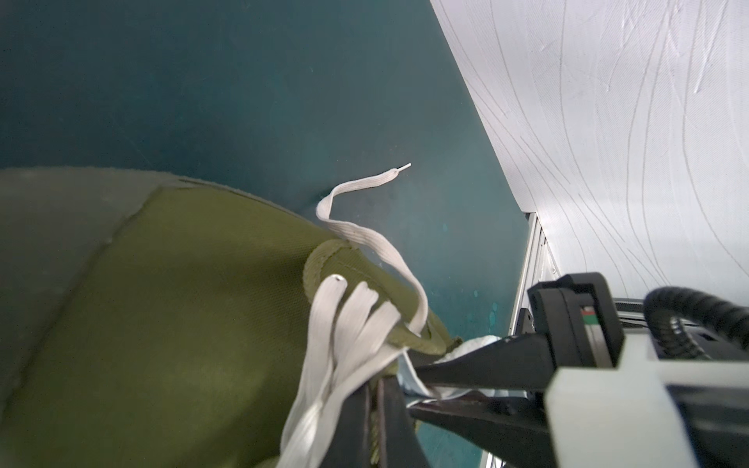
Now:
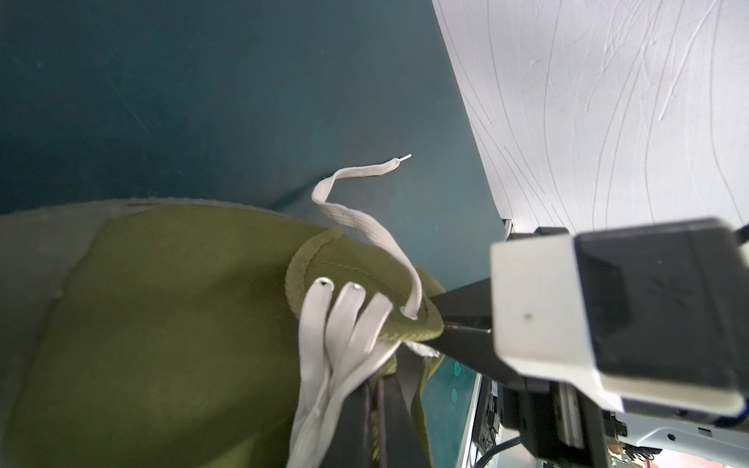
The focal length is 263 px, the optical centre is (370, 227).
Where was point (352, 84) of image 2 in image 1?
[347, 96]
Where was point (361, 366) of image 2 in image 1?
moved
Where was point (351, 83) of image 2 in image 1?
[345, 95]
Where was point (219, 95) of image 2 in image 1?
[216, 126]
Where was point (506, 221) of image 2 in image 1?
[529, 215]
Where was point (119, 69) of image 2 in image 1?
[126, 115]
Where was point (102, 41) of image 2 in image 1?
[111, 94]
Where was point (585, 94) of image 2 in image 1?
[605, 73]
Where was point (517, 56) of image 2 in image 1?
[526, 43]
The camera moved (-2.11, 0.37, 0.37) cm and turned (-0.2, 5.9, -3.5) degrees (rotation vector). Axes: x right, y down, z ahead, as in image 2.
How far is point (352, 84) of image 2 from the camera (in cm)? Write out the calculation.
Same point in image 1: (347, 96)
Lens distortion: small, but non-square pixels can throw off triangulation
Depth by eye ≈ 21.5 cm
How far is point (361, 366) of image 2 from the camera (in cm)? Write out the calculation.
Same point in image 1: it moved, so can't triangulate
Depth by eye ≈ 8.3 cm
